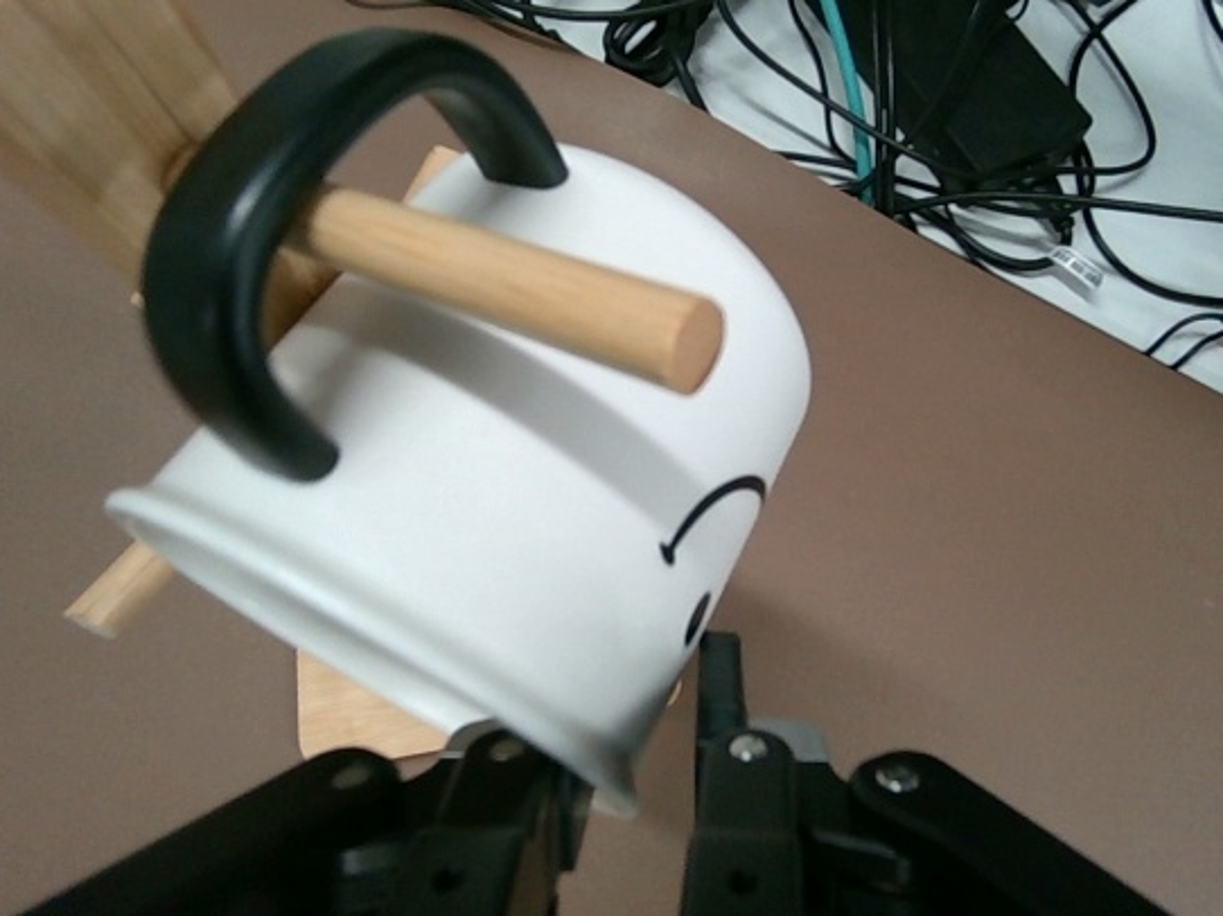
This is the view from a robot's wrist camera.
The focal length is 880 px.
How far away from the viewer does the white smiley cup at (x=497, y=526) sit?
114 millimetres
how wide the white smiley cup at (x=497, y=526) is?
93 millimetres
